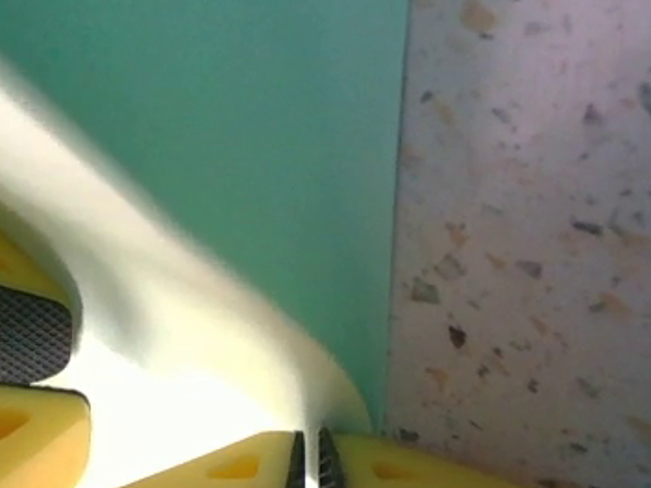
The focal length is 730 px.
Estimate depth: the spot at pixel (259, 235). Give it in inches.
3.3 in.
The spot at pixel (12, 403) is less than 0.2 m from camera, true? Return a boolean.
True
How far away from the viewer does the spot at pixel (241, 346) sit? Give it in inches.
It's roughly 3.8 in from the lens.
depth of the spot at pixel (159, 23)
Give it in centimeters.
Estimated at 8.0 cm.
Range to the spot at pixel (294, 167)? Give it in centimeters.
About 7.8 cm.
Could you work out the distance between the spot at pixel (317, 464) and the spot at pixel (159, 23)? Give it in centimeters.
Close to 5.9 cm.
